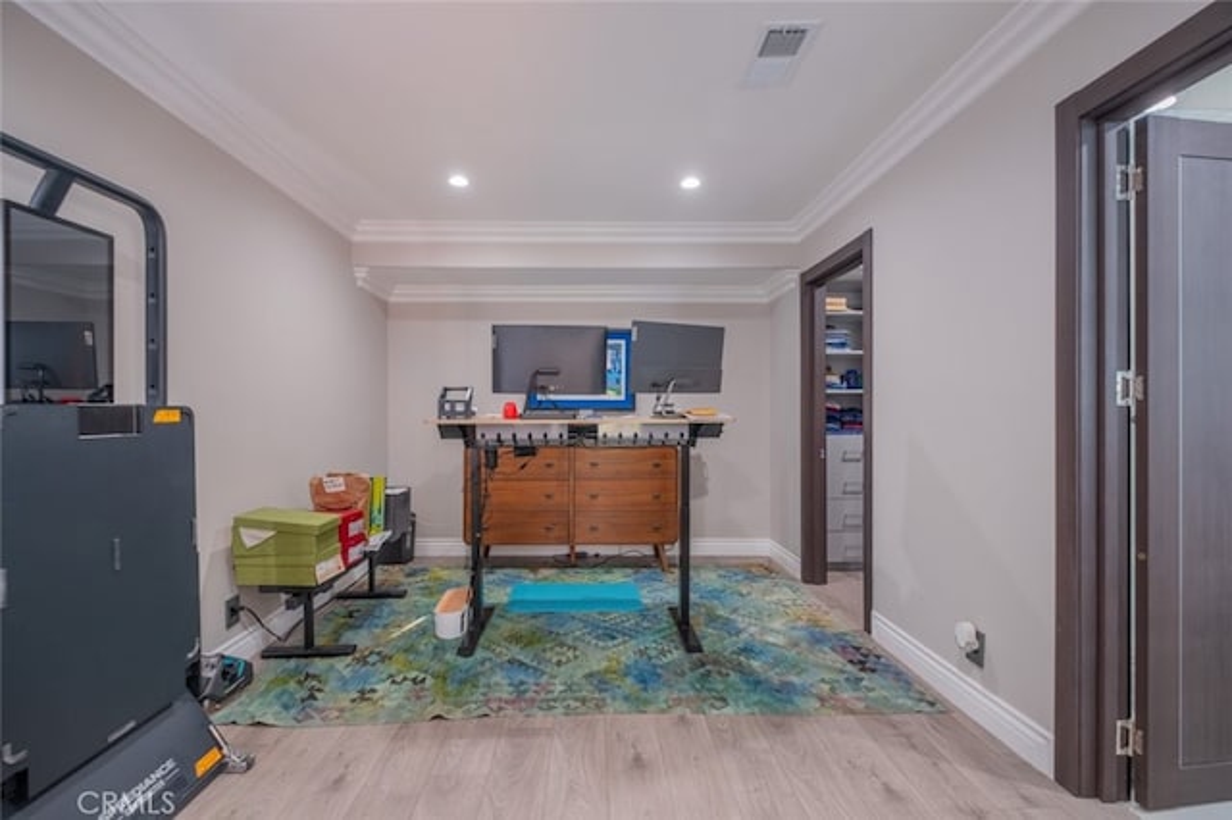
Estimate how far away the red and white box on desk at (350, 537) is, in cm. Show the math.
Edges: (351, 509), (353, 564)
True size ≈ 30.8 cm
Size in pixels = sqrt((353 - 351)^2 + (564 - 509)^2) = 55 px
Focal length ≈ 470 px
Depth = focal length * true size / size in pixels = 470 * 30.8 / 55 = 263.2 cm
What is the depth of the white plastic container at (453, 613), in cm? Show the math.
Edges: (453, 587), (450, 640)
True size ≈ 29.4 cm
Size in pixels = sqrt((453 - 450)^2 + (640 - 587)^2) = 53 px
Depth = focal length * true size / size in pixels = 470 * 29.4 / 53 = 260.7 cm
